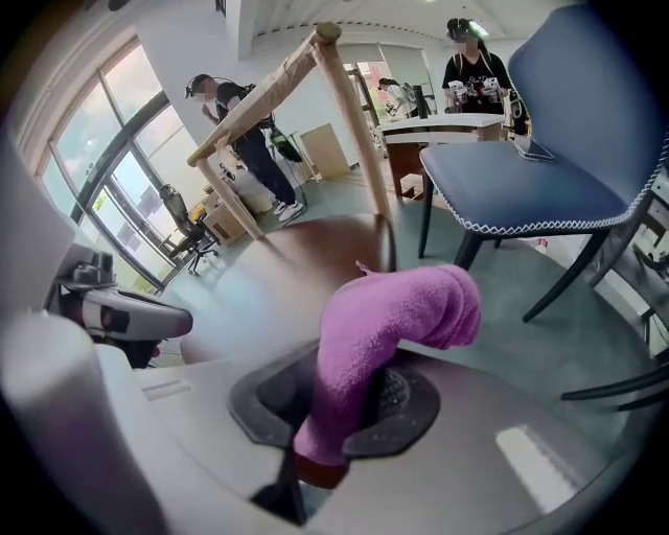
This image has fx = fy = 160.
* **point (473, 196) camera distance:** 17.4 cm
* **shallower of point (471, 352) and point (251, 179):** point (471, 352)
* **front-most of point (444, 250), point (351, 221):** point (351, 221)
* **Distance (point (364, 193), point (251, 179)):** 164.7 cm
